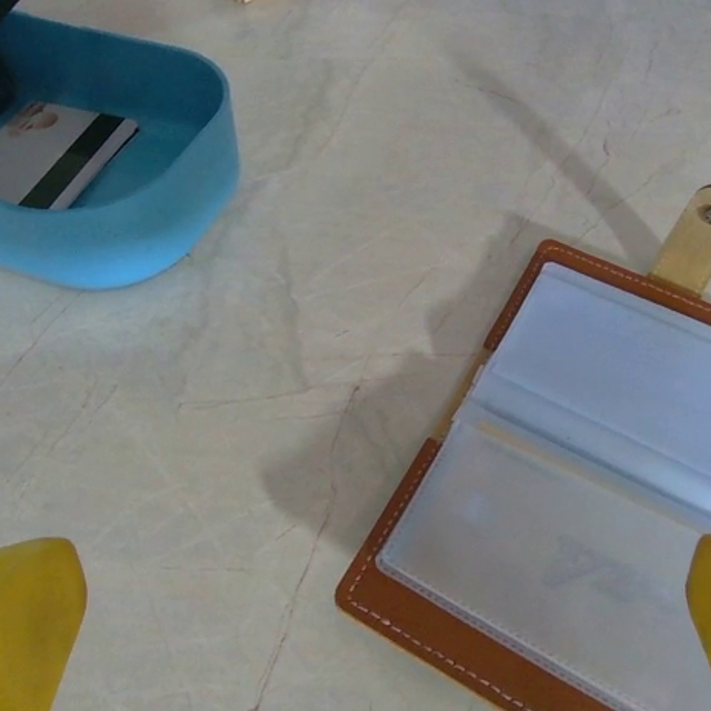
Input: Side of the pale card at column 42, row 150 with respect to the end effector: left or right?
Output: That's left.
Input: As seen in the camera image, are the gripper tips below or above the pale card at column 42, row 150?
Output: In the camera image, the gripper tips are below the pale card at column 42, row 150.
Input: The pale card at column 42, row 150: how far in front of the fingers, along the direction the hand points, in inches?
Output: Around 7.9 in forward.
